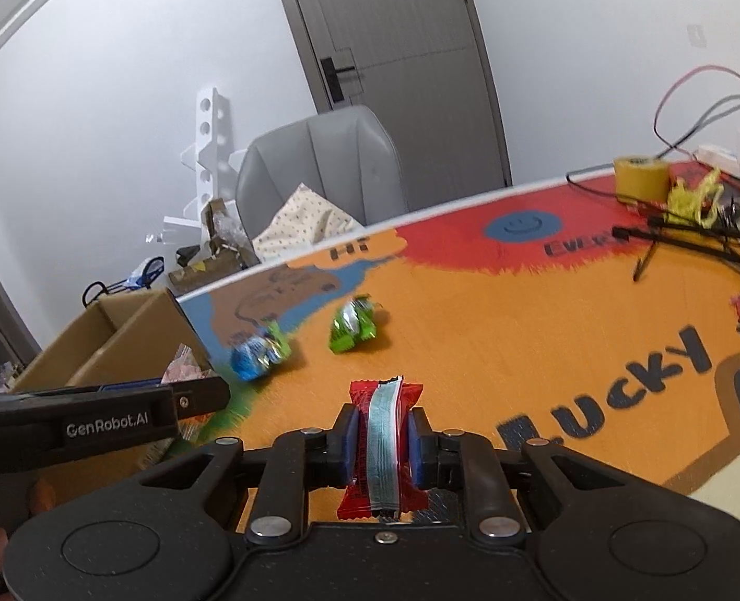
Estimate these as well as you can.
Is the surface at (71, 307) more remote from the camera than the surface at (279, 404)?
Yes
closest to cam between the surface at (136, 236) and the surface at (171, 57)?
surface at (171, 57)
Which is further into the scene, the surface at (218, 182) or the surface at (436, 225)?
surface at (218, 182)
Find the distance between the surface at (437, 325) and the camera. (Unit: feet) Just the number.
1.1
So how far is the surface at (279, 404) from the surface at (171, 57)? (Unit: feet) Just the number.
6.6
